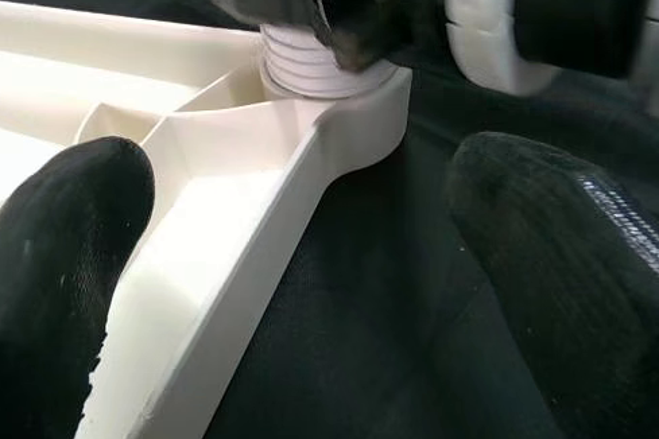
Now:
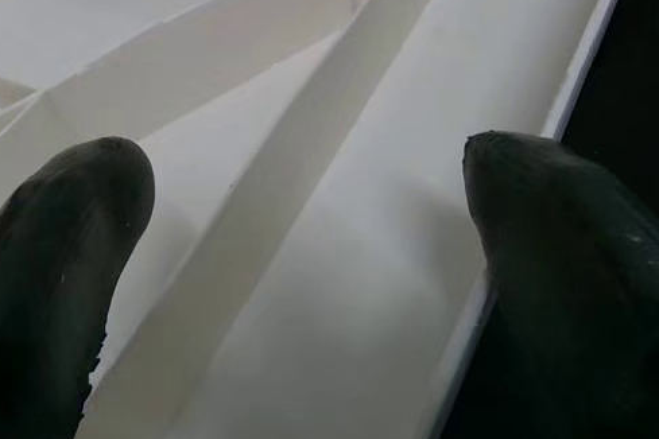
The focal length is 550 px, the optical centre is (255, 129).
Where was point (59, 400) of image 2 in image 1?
on the gripper
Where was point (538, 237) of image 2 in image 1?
on the gripper
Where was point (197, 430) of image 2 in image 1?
out of view
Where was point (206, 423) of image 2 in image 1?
out of view
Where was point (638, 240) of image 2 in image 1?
on the gripper
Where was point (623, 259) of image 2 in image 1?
on the gripper
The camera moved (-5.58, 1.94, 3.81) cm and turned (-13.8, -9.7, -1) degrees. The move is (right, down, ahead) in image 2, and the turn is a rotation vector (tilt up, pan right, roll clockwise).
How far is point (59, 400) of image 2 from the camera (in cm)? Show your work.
Match in image 1: it moves with the camera, so can't triangulate
Depth by eye ≈ 6.5 cm
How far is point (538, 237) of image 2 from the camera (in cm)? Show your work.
Match in image 1: it moves with the camera, so can't triangulate
Depth by eye ≈ 7.4 cm
